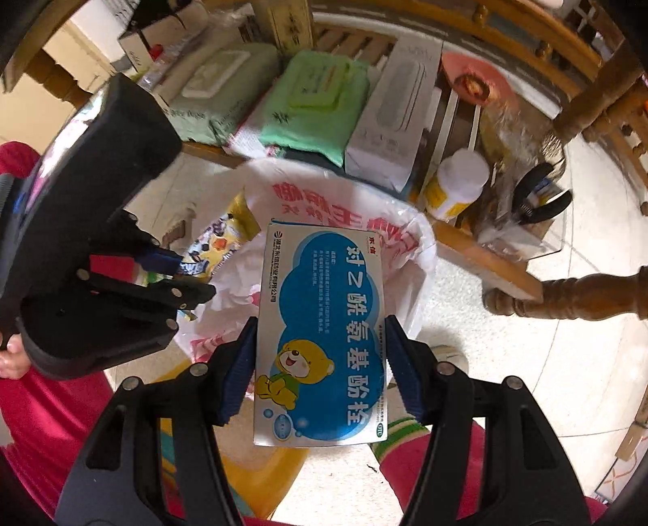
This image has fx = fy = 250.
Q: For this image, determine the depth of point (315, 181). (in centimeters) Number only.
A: 23.8
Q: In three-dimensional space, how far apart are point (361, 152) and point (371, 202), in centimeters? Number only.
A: 4.8
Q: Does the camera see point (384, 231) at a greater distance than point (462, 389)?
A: yes
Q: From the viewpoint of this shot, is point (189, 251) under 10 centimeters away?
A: no
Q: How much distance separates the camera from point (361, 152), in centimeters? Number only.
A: 21.1
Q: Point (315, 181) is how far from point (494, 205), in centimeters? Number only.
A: 18.9
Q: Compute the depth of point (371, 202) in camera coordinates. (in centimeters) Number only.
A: 22.5
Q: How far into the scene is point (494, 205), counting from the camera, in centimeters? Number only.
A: 21.1
